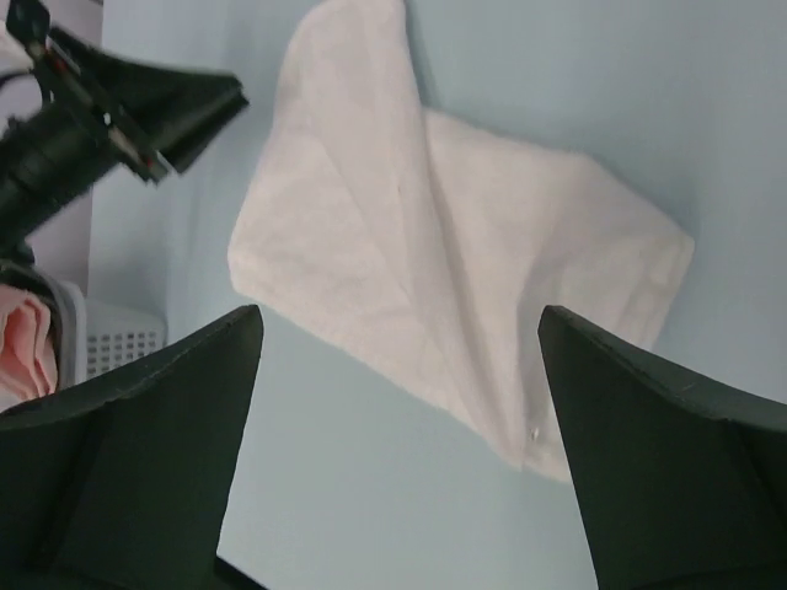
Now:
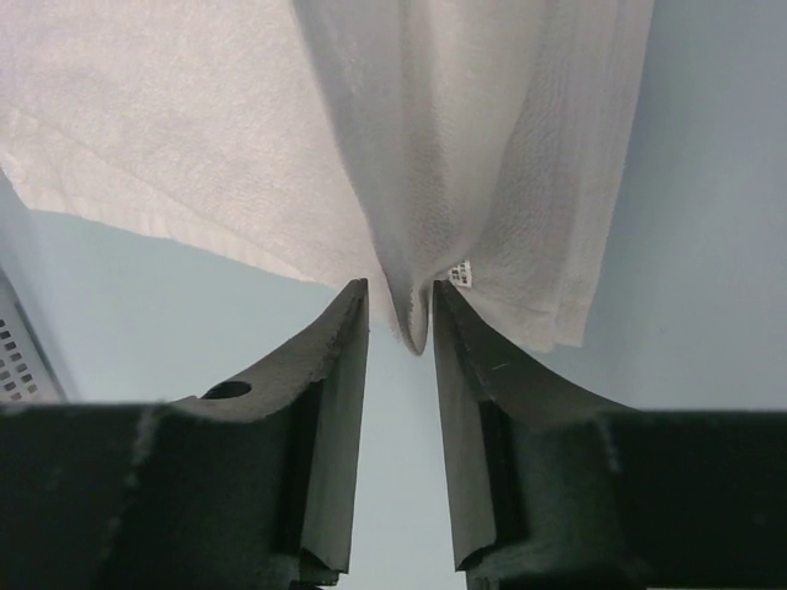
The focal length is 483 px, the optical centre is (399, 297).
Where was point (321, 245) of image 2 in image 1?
[459, 397]
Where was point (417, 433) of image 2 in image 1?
[480, 528]
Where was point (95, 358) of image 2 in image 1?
hidden
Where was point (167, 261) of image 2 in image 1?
[338, 361]
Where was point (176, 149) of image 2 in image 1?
[380, 305]
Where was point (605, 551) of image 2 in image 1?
on the gripper
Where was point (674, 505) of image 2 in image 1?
on the gripper
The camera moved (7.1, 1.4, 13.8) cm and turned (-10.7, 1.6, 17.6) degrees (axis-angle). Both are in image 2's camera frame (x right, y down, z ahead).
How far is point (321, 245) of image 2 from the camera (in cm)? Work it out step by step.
In image 1: (459, 397)
Lens distortion: small
Without the rotation = (459, 397) rotated by (10.7, -1.6, -17.6) degrees = (458, 286)
Disparity in x = 458 - 321 = 137 px
Pixels from centre = 458 - 399 = 59 px
Depth = (focal length · move right - pixels from centre · move ahead) / disparity = (483 · 7.1 - 59 · 13.8) / 137 = (3429.3 - 814.2) / 137 = 2615.1 / 137 = 19.1 cm
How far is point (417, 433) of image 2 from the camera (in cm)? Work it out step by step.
In image 1: (480, 528)
Lens distortion: small
Without the rotation = (480, 528) rotated by (10.7, -1.6, -17.6) degrees = (510, 395)
Disparity in x = 510 - 417 = 93 px
Pixels from centre = 510 - 399 = 111 px
Depth = (focal length · move right - pixels from centre · move ahead) / disparity = (483 · 7.1 - 111 · 13.8) / 93 = (3429.3 - 1531.8) / 93 = 1897.5 / 93 = 20.4 cm
